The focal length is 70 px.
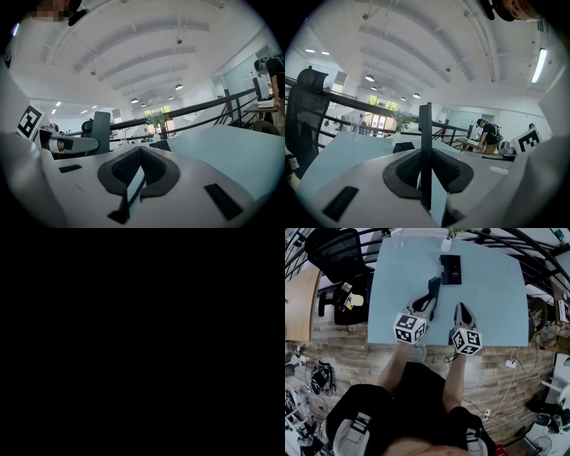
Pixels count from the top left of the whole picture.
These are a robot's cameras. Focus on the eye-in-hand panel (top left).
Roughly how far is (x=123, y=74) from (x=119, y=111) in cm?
342.7

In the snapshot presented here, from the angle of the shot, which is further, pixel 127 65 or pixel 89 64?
pixel 127 65

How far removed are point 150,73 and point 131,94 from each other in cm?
270.8

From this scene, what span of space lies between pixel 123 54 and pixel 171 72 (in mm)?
3295

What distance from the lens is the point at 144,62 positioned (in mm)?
2990

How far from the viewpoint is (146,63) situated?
319.3cm

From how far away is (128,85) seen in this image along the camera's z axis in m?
4.779

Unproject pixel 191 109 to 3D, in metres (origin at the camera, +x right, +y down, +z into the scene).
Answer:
(0.575, -0.037, 0.689)

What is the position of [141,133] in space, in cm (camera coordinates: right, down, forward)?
(-19.4, 261.8, 834.2)

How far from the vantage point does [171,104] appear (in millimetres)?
7185

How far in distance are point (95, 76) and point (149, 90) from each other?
4471mm

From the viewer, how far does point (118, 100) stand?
5834 mm

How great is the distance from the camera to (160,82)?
5127 mm

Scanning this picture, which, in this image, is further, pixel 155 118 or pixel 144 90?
pixel 144 90

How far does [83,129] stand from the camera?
78.4cm

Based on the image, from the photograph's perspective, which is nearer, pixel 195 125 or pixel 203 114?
pixel 195 125

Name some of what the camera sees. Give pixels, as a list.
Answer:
- handset (101,131)

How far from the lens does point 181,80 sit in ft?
16.205
